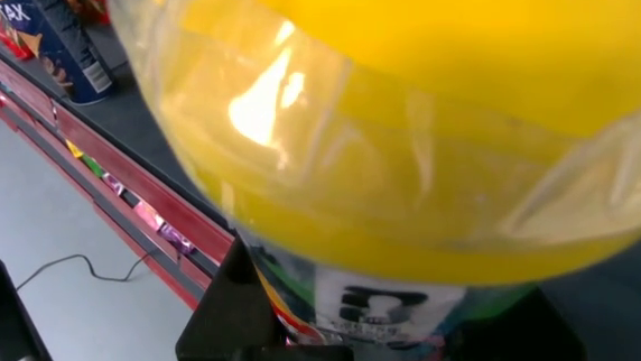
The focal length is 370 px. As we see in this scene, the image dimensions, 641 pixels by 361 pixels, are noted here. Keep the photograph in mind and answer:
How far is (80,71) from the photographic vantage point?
0.460m

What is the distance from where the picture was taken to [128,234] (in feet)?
4.417

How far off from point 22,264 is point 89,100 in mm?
1382

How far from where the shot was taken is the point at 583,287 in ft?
0.802

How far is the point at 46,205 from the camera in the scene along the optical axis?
63.85 inches

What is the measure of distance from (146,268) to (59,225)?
0.504 m

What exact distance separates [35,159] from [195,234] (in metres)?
1.913

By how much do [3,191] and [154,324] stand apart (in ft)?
3.619

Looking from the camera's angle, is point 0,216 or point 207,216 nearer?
point 207,216

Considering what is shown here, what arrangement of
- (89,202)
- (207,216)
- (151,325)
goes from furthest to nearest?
(89,202) → (151,325) → (207,216)

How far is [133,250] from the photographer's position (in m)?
1.330

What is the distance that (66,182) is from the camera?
1670mm

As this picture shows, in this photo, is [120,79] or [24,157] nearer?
[120,79]

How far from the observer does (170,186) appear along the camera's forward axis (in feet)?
1.225

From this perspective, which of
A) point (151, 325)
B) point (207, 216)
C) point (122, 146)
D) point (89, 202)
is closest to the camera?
point (207, 216)

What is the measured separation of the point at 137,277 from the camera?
1340mm

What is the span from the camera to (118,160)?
43.3cm

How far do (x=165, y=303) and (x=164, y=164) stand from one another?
3.427 feet

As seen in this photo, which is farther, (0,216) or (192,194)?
(0,216)

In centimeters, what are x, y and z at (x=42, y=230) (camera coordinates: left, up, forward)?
(116.1, -20.9, 154.6)

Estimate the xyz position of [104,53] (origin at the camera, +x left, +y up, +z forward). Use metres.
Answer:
(0.338, 0.199, 0.584)

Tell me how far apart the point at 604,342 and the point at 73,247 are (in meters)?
1.712

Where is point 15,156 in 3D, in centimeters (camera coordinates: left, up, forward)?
(149.4, 11.7, 182.3)
